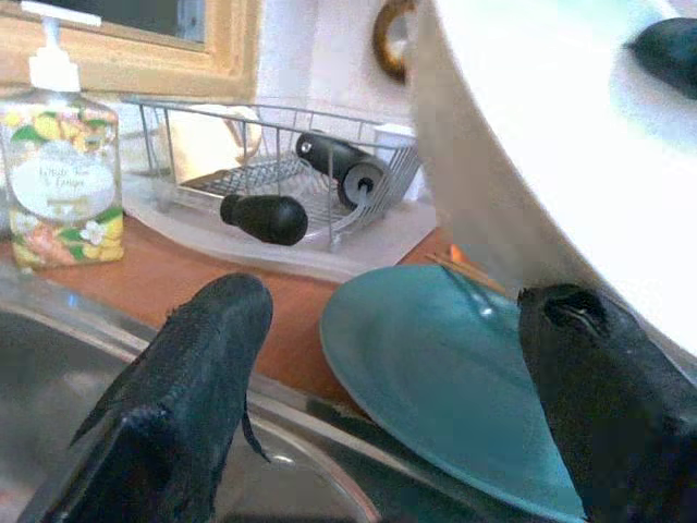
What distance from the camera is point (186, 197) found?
17.49 inches

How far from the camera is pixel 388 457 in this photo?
8.13 inches

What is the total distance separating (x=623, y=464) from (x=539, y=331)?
27 millimetres

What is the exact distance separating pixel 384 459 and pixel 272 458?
0.06 meters

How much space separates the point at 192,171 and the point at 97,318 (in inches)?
8.97

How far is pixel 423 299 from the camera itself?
0.33m

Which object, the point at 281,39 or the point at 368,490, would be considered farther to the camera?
the point at 281,39

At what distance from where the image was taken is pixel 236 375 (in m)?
0.08

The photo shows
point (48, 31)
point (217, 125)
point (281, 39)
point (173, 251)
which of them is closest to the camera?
point (48, 31)

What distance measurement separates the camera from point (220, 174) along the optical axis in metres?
0.47

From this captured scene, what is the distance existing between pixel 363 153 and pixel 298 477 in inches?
17.97

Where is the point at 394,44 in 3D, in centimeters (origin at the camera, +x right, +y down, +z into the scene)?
(6.9, -35.9, 71.9)

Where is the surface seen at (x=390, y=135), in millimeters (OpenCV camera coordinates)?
(52, -175, 605)

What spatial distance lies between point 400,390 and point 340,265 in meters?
0.17

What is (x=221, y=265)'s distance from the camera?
0.39 metres

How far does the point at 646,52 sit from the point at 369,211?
368 mm

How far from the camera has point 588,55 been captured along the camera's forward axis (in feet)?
0.55

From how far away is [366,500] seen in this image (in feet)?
0.61

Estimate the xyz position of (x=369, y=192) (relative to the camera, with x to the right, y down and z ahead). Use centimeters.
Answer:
(2.1, -8.6, 53.6)

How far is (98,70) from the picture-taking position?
1.495 ft

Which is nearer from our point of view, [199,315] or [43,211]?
[199,315]

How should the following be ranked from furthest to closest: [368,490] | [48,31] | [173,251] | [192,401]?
[173,251] → [48,31] → [368,490] → [192,401]

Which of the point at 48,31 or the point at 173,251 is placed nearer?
the point at 48,31
